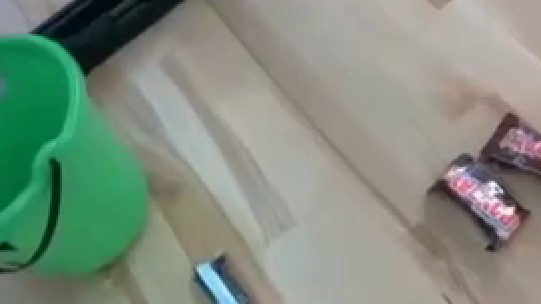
Seen from the camera, the surface at column 331, row 159 lies further off than the surface at column 444, row 295 by about 9.3 centimeters.
Depth comparison of the surface at column 58, row 219 and the surface at column 60, row 28: the farther is the surface at column 60, row 28.
In camera coordinates, the surface at column 474, row 96 has a depth of 48.6 centimeters.
